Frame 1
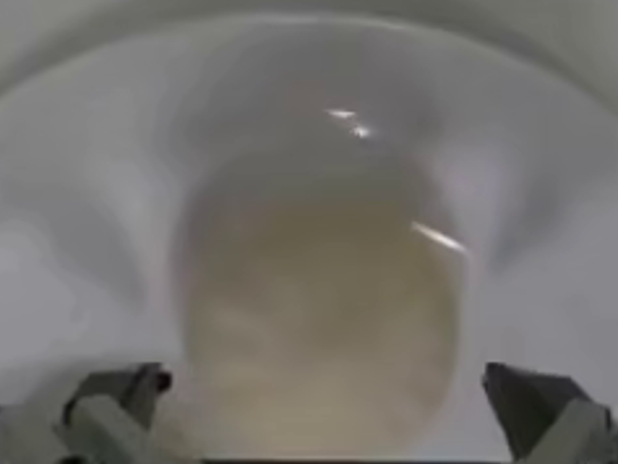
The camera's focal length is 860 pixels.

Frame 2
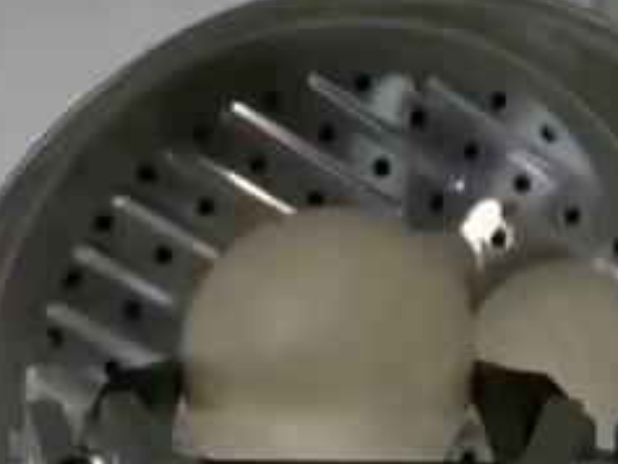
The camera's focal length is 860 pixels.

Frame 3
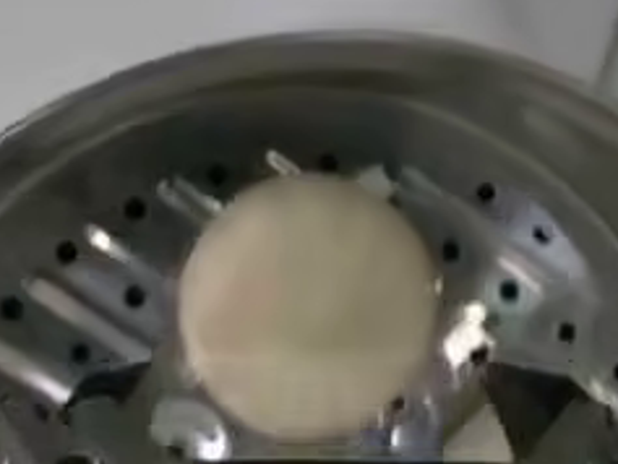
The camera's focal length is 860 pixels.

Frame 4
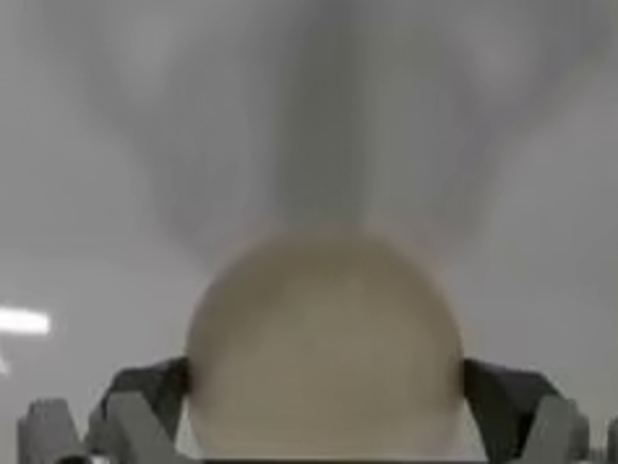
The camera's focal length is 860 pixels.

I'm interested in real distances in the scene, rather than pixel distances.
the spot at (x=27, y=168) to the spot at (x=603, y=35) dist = 0.216m.
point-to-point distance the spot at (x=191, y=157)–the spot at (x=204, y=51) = 0.038m.
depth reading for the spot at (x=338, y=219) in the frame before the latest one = 0.248m.
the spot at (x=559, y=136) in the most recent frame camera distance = 0.313m.
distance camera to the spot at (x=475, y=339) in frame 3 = 0.290m.
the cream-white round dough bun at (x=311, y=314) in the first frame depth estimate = 0.253m.
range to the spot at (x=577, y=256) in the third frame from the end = 0.340m.
